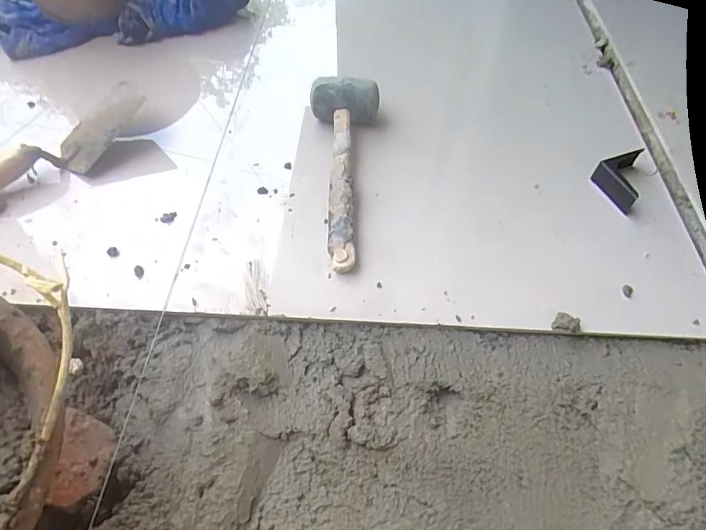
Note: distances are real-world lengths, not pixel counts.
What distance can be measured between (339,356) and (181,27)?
75.5 centimetres

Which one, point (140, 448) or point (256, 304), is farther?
point (256, 304)

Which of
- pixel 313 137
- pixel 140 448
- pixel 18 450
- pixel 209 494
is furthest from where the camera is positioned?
pixel 313 137

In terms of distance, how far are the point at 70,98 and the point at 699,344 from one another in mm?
935

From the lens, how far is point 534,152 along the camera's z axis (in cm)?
65.0

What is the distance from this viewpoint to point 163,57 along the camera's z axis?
0.810 m

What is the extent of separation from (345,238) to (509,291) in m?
0.189

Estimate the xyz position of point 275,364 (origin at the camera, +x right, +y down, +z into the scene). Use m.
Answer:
(-0.076, 0.098, 0.439)

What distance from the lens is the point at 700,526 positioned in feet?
1.185

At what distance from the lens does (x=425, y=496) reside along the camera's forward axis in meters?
0.375

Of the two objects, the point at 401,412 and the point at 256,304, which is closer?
the point at 401,412

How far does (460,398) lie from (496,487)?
0.081 metres

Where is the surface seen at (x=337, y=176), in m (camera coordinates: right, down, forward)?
(-0.020, -0.110, 0.557)

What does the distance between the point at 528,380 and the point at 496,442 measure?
0.072 meters

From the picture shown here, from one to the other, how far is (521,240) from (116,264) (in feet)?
1.537

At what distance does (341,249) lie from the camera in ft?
1.626

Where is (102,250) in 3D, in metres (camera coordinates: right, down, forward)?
(-0.289, -0.017, 0.513)

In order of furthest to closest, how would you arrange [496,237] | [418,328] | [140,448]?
[496,237], [418,328], [140,448]

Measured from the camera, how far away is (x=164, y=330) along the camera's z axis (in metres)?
0.470

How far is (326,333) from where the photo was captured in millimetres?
470

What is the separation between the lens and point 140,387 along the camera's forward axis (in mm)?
438

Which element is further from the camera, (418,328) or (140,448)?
(418,328)

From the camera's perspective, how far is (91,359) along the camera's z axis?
47.4cm
